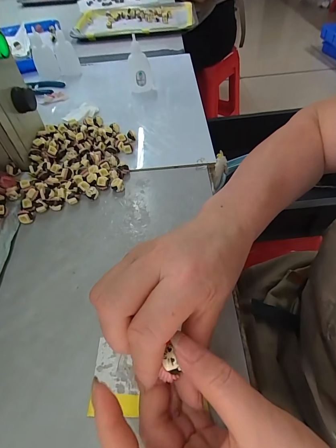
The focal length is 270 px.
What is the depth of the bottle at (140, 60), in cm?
49.3
